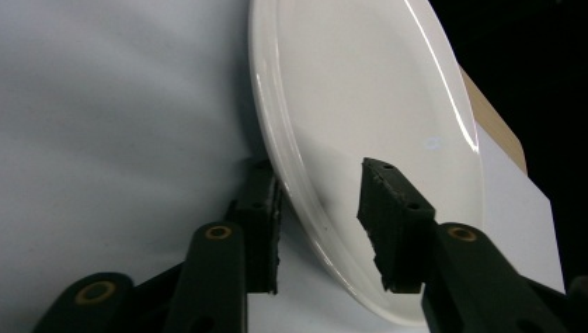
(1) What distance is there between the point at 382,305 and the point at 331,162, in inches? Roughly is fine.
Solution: 2in
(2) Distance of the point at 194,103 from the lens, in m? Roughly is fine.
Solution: 0.11m
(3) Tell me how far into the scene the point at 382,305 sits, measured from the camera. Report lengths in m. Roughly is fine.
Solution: 0.10m
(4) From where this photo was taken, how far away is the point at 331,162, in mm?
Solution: 132mm
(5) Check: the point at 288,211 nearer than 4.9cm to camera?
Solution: no
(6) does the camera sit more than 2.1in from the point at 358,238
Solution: yes
